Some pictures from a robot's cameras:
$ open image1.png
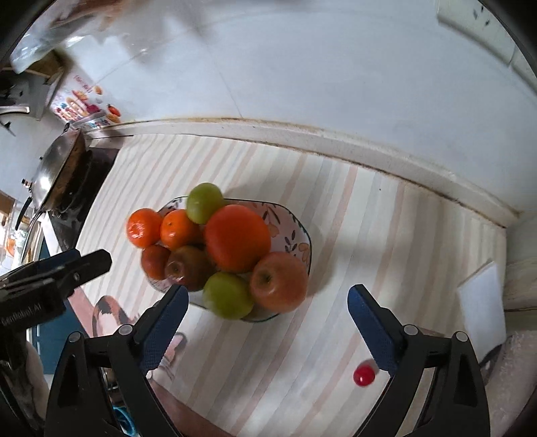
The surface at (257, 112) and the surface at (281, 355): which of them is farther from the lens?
surface at (257, 112)
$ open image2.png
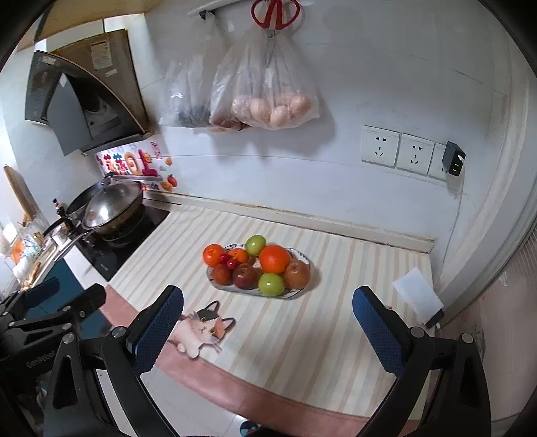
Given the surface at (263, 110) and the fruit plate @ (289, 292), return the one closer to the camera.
surface at (263, 110)
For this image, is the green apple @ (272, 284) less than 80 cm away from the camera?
yes
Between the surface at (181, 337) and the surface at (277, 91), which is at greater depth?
surface at (181, 337)
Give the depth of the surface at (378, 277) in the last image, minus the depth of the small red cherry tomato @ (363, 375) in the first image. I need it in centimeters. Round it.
30
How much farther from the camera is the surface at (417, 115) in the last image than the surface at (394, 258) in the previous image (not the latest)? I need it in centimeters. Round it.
7
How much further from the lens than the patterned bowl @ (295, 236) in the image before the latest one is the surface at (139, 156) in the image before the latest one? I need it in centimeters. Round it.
19
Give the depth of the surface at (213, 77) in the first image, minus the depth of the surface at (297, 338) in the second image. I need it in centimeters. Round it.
-16
